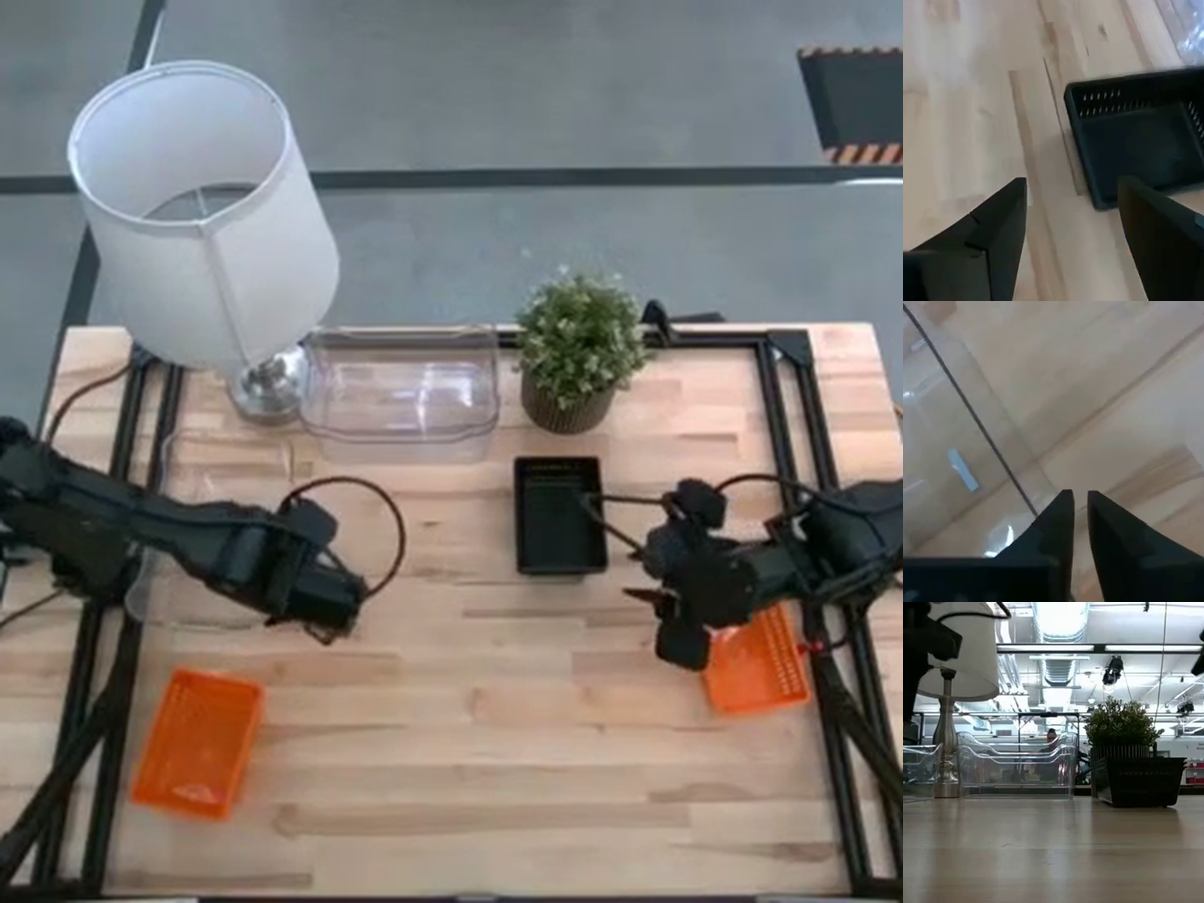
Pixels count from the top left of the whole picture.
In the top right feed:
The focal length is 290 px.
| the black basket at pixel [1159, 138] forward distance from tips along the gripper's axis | 18.6 centimeters. |
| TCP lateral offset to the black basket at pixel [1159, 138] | Right by 10.0 centimeters. |
